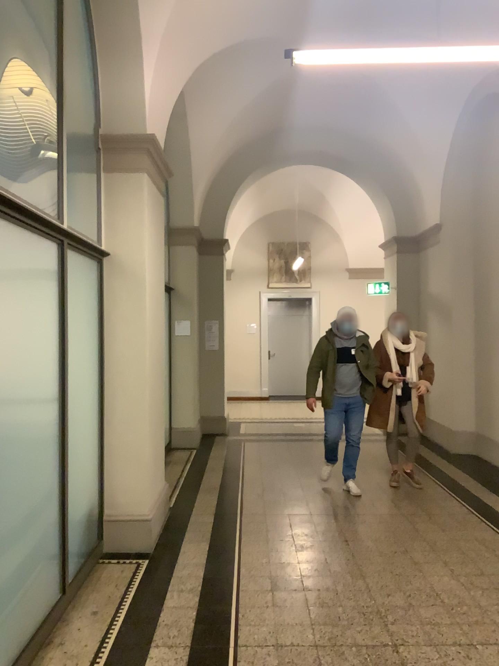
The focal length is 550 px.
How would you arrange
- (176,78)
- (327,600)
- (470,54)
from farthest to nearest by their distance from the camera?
(176,78) > (327,600) > (470,54)

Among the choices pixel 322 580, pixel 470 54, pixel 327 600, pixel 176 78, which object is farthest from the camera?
pixel 176 78

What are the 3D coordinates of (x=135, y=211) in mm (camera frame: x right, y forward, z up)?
(-837, 4082, 848)

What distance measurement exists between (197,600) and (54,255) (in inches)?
84.6

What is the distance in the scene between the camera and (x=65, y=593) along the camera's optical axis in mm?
3305

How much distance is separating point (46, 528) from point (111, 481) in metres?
1.18

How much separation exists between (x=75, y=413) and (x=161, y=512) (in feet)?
4.28

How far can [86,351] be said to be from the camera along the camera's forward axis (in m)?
3.90

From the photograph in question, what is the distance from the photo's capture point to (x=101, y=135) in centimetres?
408

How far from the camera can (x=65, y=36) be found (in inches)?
133

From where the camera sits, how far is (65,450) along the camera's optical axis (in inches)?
124

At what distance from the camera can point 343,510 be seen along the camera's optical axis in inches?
190

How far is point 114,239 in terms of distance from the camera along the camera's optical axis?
4.12 meters

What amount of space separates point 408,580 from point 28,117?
11.3 feet

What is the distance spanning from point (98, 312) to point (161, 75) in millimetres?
2059

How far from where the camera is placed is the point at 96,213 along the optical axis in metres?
4.03

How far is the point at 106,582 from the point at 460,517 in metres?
2.91

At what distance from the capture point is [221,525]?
4.47 metres

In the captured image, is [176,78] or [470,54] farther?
[176,78]

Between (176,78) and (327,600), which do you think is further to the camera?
(176,78)

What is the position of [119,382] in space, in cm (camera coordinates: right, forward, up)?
(-95, 409, -42)

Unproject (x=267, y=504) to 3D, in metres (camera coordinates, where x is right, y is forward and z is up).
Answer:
(0.17, 4.98, -1.61)

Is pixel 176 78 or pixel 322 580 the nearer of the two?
pixel 322 580
